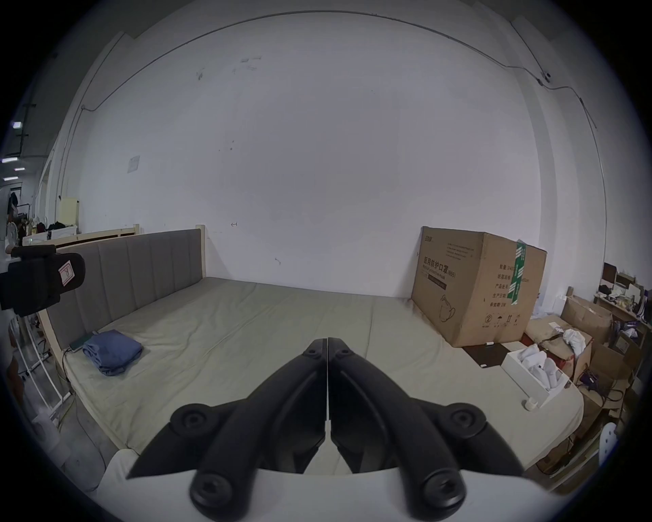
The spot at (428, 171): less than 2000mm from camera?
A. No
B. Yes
B.
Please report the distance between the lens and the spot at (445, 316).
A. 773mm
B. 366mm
A.
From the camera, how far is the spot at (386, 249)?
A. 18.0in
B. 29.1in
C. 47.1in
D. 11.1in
C.
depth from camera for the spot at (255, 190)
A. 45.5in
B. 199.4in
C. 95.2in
A.
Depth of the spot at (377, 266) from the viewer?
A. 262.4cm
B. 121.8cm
B.
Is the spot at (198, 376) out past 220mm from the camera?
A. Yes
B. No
A.
